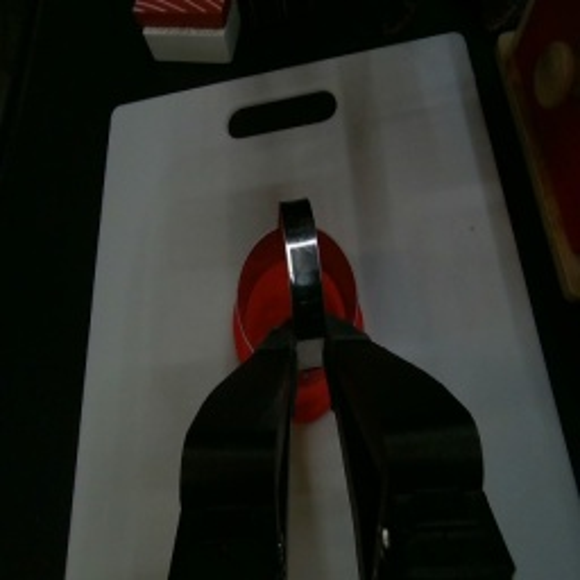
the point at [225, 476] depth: 7.0 centimeters
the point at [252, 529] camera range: 6.8 centimeters
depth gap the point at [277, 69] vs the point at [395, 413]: 18.7 centimeters
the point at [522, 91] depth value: 20.7 centimeters
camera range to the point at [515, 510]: 16.9 centimeters
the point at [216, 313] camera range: 21.8 centimeters
